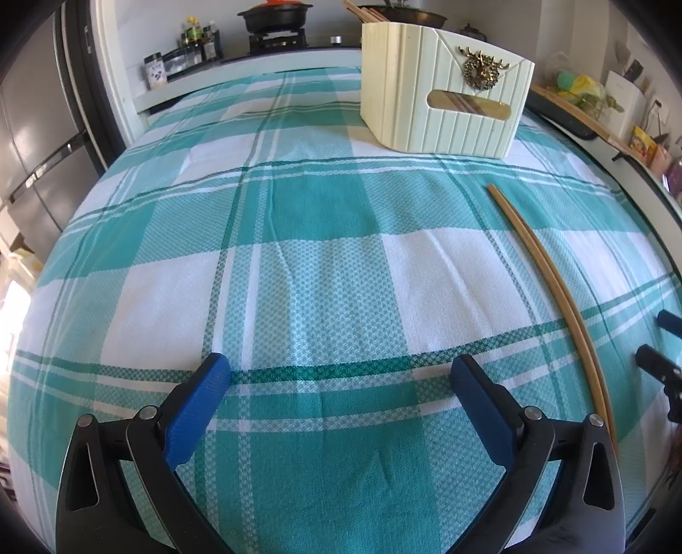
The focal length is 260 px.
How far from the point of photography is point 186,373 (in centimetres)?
10.7

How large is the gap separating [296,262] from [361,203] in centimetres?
6.5

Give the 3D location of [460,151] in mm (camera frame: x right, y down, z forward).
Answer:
(122, -131, 220)

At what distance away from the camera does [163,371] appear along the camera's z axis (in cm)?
10.6

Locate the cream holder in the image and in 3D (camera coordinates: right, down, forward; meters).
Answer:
(443, 92), at (0.090, -0.163, 0.169)

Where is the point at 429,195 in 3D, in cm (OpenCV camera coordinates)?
(6.7, -6.4, 17.9)

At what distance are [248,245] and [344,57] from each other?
62.3 cm

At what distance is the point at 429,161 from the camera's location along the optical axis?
21.1 centimetres

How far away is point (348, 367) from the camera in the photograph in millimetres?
111

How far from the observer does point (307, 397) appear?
0.102 metres

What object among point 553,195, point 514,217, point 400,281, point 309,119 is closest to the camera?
point 400,281

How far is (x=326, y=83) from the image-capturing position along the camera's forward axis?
1.284 feet

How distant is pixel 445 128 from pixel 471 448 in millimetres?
245

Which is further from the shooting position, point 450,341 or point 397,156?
point 397,156

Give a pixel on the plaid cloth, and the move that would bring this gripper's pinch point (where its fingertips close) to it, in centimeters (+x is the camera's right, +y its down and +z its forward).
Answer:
(324, 273), offset (-0.7, -3.9, 0.9)

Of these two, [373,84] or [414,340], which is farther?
[373,84]

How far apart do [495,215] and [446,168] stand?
67 mm

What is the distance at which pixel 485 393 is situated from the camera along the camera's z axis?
0.075 metres

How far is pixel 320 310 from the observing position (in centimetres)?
12.7
